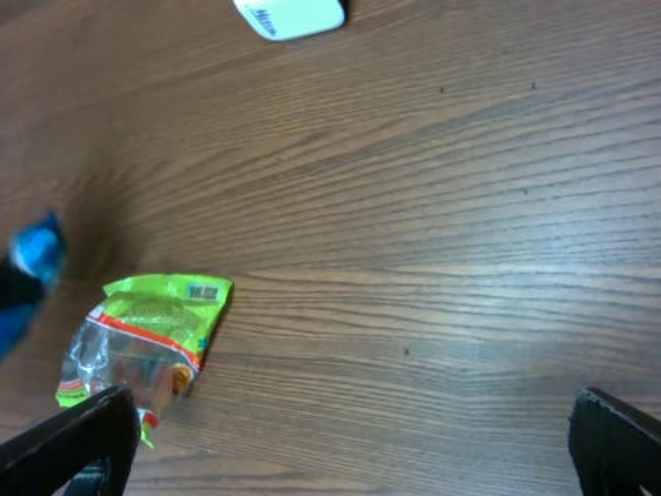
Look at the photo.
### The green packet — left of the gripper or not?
Yes

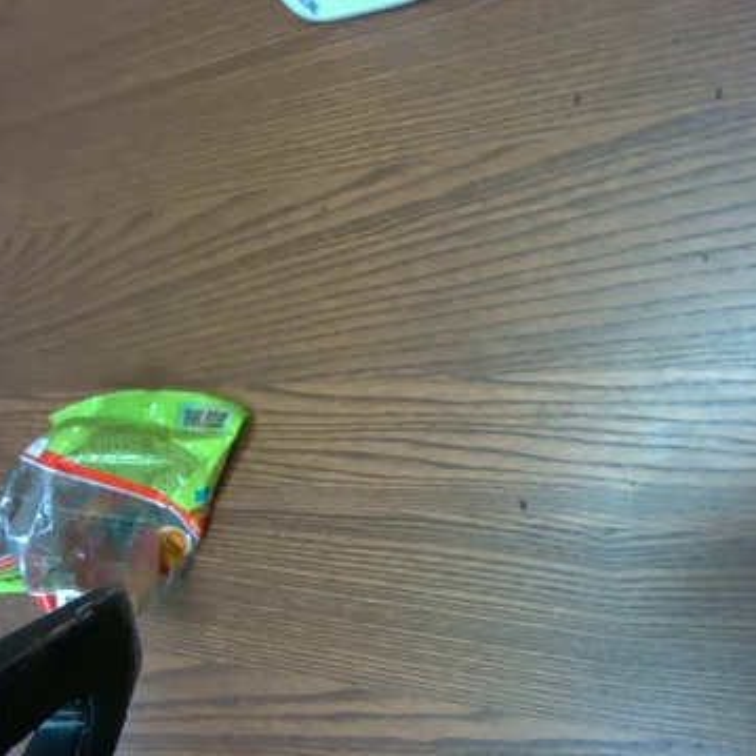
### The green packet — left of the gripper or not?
Yes

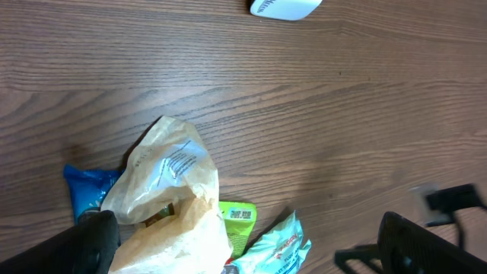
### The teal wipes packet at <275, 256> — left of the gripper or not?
No

